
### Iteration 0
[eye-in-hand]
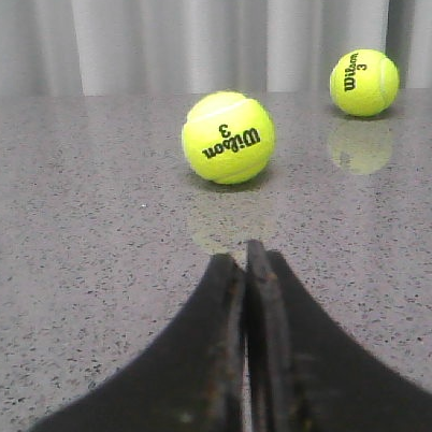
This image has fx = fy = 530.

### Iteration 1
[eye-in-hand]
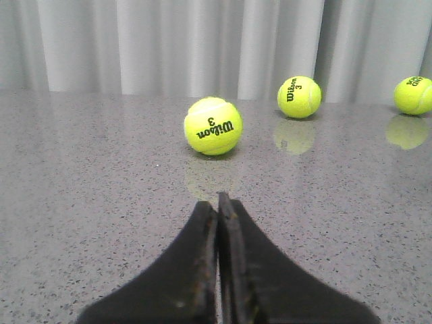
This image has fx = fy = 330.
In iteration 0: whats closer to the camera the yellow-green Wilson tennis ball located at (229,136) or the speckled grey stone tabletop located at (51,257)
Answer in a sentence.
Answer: Between the yellow-green Wilson tennis ball located at (229,136) and the speckled grey stone tabletop located at (51,257), the lens is nearest to the speckled grey stone tabletop.
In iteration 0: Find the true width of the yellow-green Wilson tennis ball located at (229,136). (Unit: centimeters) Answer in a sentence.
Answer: Edge to edge, the yellow-green Wilson tennis ball located at (229,136) spans 6.3 cm.
